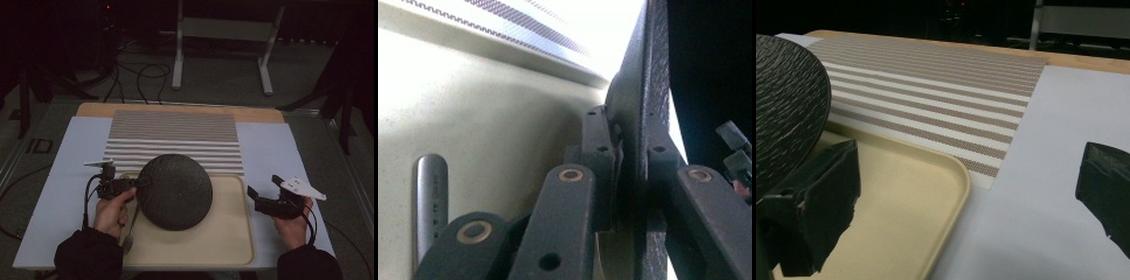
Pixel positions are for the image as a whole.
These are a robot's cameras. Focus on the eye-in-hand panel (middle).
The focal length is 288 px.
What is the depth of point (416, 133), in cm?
11.1
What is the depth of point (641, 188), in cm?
7.8
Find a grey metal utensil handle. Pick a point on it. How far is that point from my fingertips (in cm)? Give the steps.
Where the fingertips would meet: pixel (615, 141), depth: about 11.4 cm
Grey metal utensil handle: pixel (431, 201), depth: about 10.9 cm
Forward = object depth - fingertip depth = 10.9 - 11.4 = -0.5 cm
Right of the fingertips: about -7.1 cm
Down from the fingertips: about 2.3 cm
Distance = sqrt(forward^2 + right^2 + down^2) = sqrt((-0.5)^2 + (-7.1)^2 + 2.3^2) = 7.5 cm
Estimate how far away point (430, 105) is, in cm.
11.9
